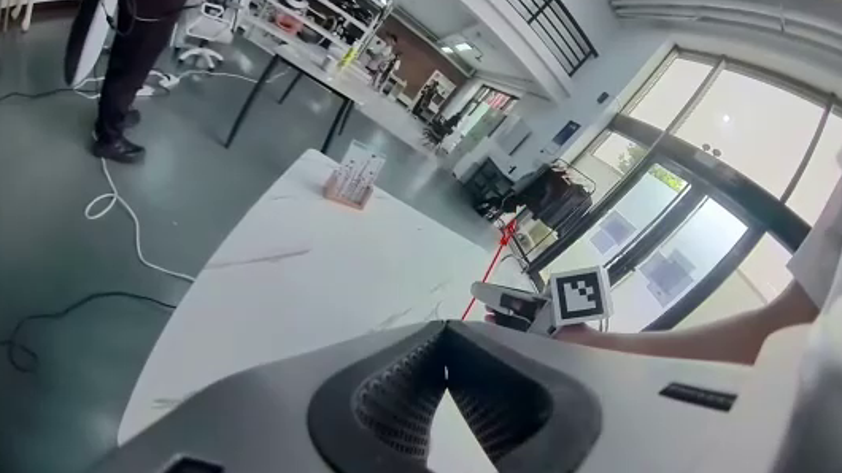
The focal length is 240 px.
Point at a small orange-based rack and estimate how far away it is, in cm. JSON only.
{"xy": [350, 176], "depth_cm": 53.1}
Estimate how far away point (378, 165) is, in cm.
55.6
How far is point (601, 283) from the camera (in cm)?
25.2
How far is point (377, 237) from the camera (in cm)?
54.5
